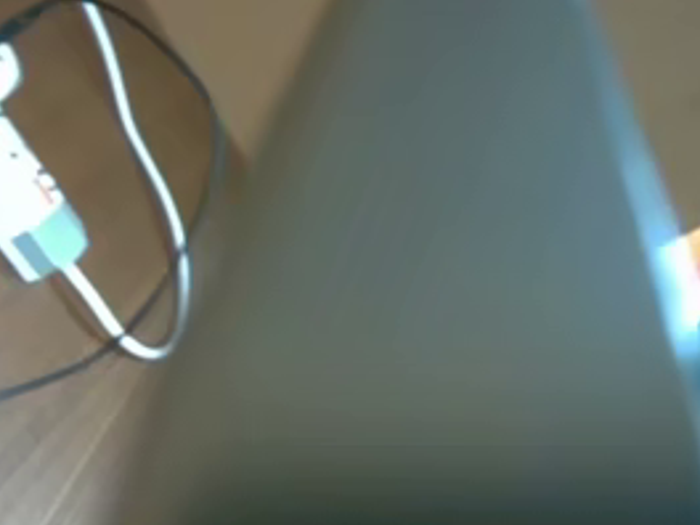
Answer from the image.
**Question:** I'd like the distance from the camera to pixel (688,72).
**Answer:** approximately 860 millimeters

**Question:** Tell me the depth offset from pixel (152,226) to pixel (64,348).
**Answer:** approximately -158 millimeters

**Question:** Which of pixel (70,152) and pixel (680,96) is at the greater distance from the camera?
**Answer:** pixel (680,96)

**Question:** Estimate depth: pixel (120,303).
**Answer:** approximately 627 millimeters

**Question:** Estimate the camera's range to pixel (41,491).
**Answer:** approximately 483 millimeters

